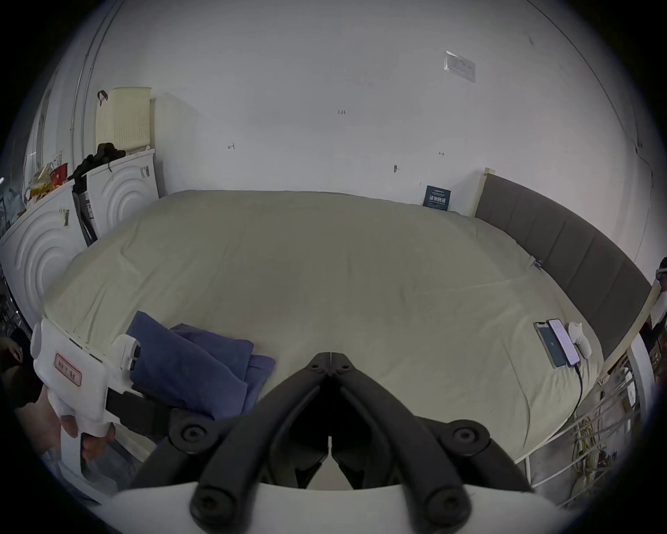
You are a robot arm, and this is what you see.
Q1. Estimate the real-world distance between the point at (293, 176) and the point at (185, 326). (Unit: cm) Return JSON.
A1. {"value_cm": 100.9}

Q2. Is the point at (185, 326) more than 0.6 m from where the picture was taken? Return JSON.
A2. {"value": false}

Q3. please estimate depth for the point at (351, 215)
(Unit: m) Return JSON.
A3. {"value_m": 0.739}

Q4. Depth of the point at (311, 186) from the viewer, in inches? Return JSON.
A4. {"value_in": 42.7}

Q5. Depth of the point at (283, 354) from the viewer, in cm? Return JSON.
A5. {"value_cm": 26.0}

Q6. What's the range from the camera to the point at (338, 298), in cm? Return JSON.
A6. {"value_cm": 36.5}

